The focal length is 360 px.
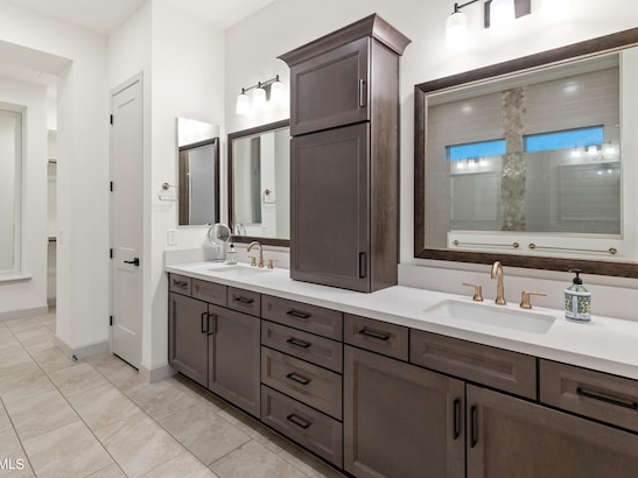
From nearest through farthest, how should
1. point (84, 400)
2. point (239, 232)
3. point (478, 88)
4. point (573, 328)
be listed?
1. point (573, 328)
2. point (478, 88)
3. point (84, 400)
4. point (239, 232)

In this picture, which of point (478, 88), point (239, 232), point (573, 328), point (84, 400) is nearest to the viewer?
point (573, 328)

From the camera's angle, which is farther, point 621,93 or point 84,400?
point 84,400

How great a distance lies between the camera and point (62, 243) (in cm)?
333

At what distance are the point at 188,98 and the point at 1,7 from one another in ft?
4.94

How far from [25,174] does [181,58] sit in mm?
2931

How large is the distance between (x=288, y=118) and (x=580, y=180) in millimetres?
1899

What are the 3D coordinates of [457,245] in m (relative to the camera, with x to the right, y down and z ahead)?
(0.74, 0.03, 1.92)

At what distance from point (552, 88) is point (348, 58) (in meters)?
0.99

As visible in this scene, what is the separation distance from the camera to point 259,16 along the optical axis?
9.56 feet

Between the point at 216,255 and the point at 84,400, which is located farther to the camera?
the point at 216,255

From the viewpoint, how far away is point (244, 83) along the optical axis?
3.04 metres

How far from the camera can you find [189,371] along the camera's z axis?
2621 millimetres

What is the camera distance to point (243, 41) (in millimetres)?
3059

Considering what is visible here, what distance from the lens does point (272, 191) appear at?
113 inches

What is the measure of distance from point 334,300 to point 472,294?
0.73 metres

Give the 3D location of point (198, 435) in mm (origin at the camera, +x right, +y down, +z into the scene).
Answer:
(-703, 1149, 2103)

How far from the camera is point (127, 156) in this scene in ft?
9.99

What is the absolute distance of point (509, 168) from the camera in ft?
5.72

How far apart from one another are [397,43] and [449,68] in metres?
0.33

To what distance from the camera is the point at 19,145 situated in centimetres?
447

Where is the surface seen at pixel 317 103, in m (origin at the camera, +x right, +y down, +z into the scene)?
(-0.01, -0.79, 2.09)
